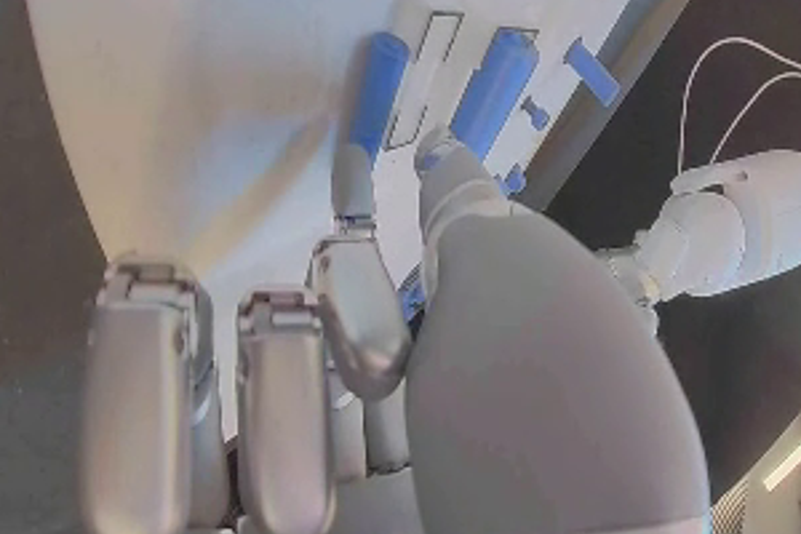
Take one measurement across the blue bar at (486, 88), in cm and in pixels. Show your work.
Physical size ~ 2.3 cm
Opposite edges: (470, 80), (514, 104)
Size in pixels = sqrt((514 - 470)**2 + (104 - 80)**2) = 50 px
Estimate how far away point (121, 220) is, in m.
0.089
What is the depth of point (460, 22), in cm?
12.5
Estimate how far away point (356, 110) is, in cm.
12.7
